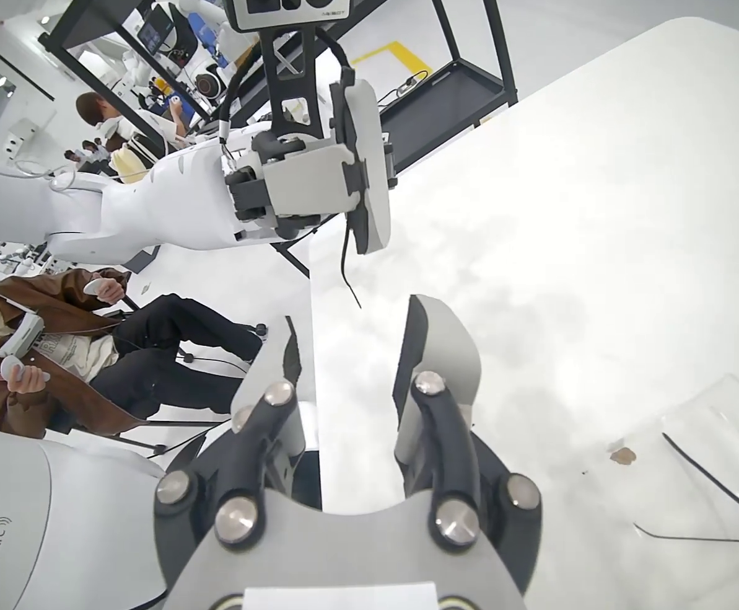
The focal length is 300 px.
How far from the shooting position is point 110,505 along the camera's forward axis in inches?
12.32

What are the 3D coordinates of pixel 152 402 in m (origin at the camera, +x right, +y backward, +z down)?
(-0.631, -0.838, 0.289)

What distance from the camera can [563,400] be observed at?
0.225m

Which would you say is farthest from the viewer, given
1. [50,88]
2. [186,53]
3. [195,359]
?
[50,88]

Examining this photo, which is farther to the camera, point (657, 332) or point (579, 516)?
point (657, 332)

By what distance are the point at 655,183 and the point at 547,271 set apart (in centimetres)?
13.0

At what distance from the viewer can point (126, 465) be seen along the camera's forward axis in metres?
0.373

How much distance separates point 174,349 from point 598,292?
1073 millimetres

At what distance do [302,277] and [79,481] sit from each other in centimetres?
113.9

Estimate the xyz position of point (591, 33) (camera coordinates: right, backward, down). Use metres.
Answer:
(1.069, -1.309, -1.298)

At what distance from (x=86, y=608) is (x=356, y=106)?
1.605ft

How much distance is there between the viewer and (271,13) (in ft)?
0.473

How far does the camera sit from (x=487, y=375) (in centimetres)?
26.0

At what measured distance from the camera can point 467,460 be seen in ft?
0.226

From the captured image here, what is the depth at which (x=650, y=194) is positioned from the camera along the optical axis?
0.261 m

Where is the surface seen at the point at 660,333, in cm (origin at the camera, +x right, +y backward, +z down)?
(21.2, -21.4, 2.2)

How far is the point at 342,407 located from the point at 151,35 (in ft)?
7.317

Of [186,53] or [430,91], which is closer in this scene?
[430,91]

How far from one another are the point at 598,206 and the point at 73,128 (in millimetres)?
5025

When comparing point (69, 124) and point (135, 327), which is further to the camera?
point (69, 124)

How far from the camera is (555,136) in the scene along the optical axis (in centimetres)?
34.3

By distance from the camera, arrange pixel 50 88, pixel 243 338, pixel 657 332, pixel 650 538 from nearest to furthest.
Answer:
pixel 650 538 < pixel 657 332 < pixel 243 338 < pixel 50 88

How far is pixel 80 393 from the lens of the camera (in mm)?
798
